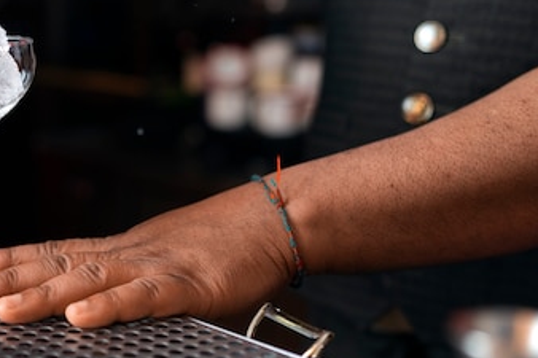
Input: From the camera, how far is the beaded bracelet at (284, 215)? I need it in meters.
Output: 0.926 meters.
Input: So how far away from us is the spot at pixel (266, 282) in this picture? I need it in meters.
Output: 0.905 meters.
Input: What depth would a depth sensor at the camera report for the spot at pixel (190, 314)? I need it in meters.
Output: 0.858 meters.
